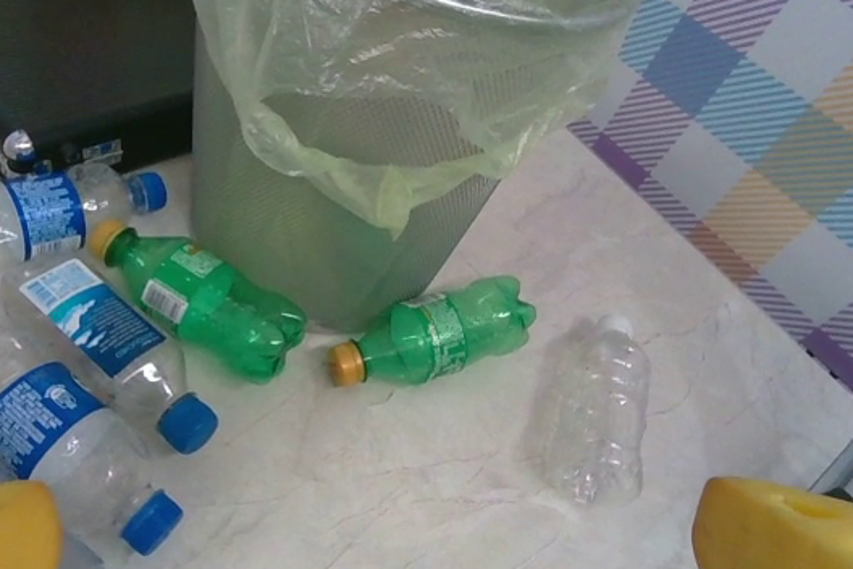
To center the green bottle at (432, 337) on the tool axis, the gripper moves 4.3 cm to the right and 16.2 cm down.
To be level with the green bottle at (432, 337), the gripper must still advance 31.4 cm.
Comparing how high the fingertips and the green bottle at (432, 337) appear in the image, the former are lower.
